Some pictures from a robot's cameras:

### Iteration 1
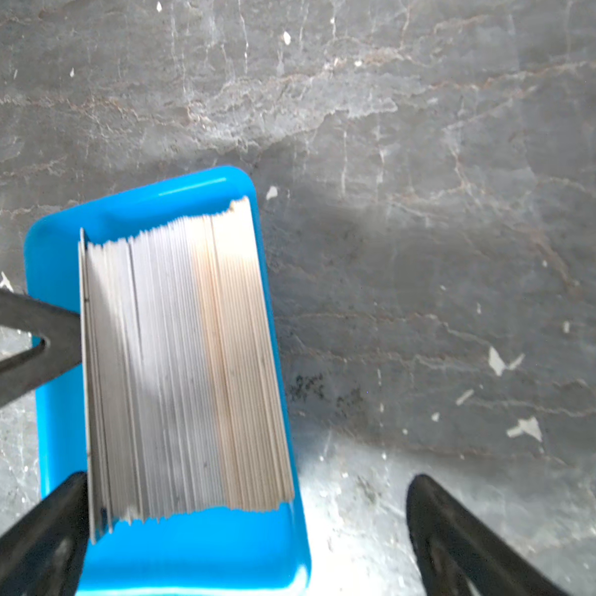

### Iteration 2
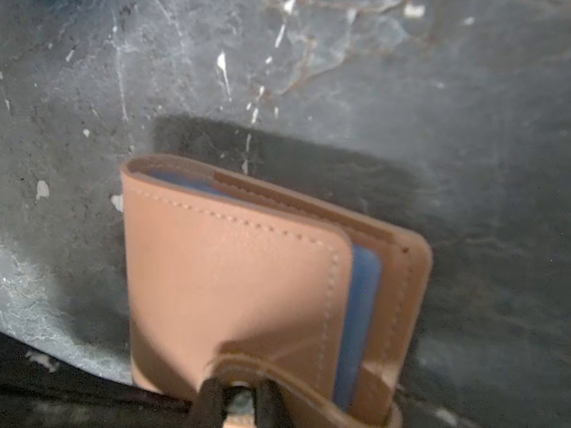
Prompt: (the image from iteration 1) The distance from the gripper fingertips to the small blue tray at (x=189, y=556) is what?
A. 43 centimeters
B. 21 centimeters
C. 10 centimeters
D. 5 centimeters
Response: D

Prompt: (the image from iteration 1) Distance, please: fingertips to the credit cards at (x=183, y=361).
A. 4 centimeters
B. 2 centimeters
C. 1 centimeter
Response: A

